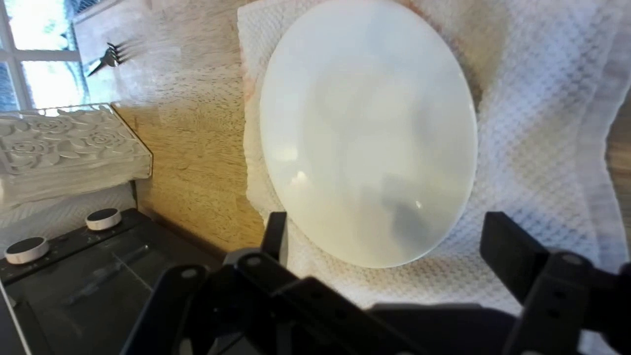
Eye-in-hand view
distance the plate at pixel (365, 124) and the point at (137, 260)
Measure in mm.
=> around 328 millimetres
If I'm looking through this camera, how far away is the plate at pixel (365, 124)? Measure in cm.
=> around 23.9 centimetres
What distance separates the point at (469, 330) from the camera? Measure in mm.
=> around 88 millimetres
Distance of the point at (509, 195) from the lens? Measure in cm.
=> around 18.6 centimetres
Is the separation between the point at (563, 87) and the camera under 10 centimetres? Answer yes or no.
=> no
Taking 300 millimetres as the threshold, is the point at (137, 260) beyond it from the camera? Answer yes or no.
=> yes
